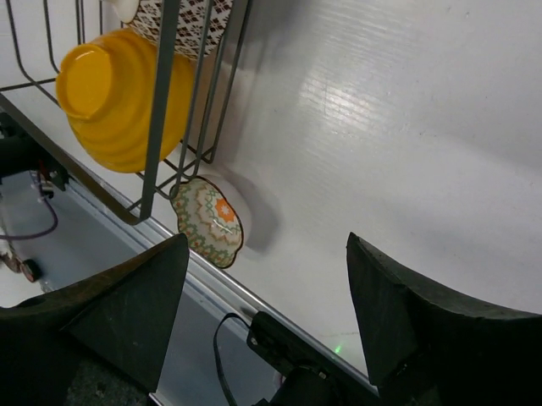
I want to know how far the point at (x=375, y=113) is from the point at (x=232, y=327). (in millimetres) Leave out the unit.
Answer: 340
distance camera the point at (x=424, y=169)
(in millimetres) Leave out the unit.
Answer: 227
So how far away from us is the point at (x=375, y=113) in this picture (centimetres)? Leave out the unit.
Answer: 23.1
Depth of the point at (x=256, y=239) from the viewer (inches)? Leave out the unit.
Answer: 13.9
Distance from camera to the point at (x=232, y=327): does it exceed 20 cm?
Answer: yes
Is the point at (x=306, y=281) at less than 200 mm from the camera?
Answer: no
